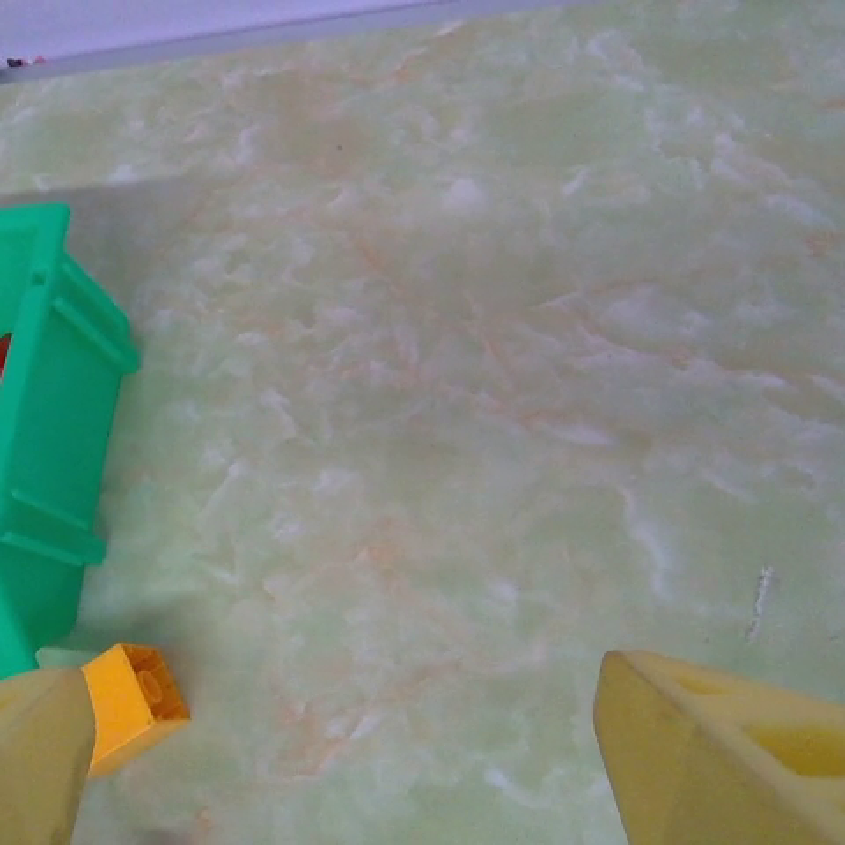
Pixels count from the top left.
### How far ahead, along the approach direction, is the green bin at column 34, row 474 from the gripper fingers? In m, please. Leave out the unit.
0.149

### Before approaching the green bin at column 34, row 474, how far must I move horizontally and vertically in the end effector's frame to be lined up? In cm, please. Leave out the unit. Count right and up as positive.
[-10.9, -4.9]

